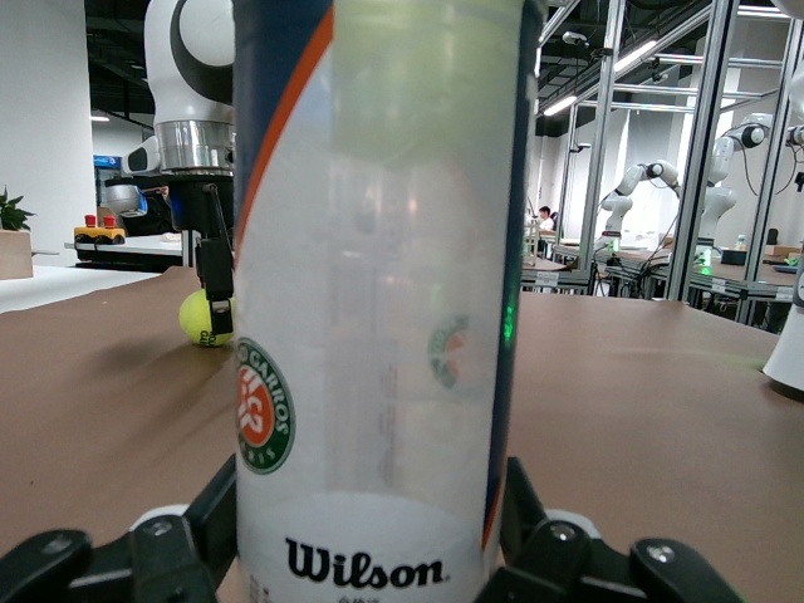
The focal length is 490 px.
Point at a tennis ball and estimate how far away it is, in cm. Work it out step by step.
Position in the image: (194, 313)
Edge pixels: (185, 299), (217, 346)
Apparent span = √((217 − 185)² + (346 − 299)²) = 57 px
Real span ≈ 6.6 cm
Depth = focal length × real span / apparent span = 490 × 6.6 / 57 = 56.7 cm
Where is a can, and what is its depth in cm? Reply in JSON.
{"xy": [383, 112], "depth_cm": 8.7}
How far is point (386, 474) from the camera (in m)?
0.097
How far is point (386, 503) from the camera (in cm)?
9.8
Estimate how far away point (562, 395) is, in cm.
48.2
